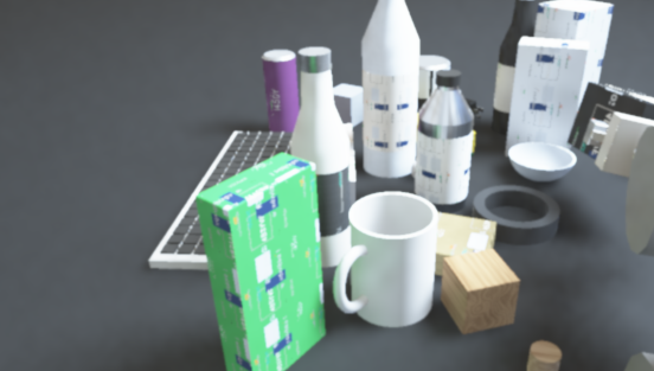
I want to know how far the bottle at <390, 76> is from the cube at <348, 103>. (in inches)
9.0 inches
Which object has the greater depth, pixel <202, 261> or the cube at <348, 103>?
The cube at <348, 103>
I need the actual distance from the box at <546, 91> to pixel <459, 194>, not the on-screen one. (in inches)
8.6 inches
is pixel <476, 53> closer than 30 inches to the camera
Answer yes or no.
No
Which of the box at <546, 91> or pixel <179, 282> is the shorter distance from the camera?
Pixel <179, 282>
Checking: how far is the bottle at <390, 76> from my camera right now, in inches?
28.2 inches
